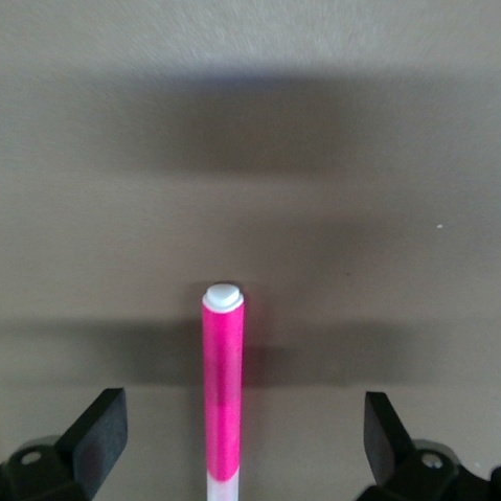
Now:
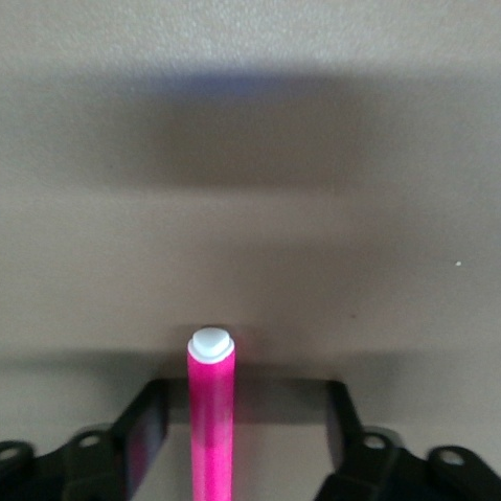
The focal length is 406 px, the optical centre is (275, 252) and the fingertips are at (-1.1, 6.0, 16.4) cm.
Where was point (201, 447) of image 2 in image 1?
[213, 403]
